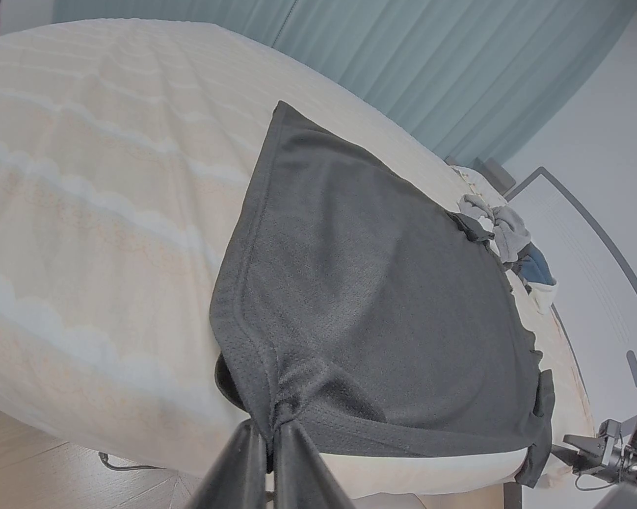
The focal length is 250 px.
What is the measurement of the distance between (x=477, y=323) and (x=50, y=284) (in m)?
0.397

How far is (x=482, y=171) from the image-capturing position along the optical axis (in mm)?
1721

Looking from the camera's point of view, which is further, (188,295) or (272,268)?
(272,268)

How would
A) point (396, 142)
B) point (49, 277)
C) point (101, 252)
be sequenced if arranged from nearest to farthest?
1. point (49, 277)
2. point (101, 252)
3. point (396, 142)

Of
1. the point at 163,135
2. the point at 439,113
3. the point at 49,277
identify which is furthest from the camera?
the point at 439,113

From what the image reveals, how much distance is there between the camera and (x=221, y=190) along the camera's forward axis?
173 mm

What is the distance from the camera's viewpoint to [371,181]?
1.130 ft

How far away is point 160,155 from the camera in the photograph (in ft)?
0.532

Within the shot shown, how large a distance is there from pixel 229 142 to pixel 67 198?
0.153 meters

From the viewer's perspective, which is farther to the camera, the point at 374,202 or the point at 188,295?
the point at 374,202

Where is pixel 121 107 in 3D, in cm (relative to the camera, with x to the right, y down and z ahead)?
(-16.9, -14.4, 17.5)

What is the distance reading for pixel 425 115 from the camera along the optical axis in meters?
1.552

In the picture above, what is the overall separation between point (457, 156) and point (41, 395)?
86.64 inches

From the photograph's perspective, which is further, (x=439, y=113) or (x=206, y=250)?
(x=439, y=113)

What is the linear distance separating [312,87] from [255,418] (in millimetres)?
802

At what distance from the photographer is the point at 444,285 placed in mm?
295

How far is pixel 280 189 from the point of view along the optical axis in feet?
0.696

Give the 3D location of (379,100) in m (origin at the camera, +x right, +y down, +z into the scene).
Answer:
(0.403, -0.950, 1.495)

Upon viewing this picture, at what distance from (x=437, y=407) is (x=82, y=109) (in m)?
0.373

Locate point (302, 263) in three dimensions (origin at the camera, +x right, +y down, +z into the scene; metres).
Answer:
(-0.010, 0.006, 0.170)

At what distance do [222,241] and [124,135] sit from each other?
126 mm

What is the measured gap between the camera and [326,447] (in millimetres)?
105

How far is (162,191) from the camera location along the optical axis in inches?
5.58
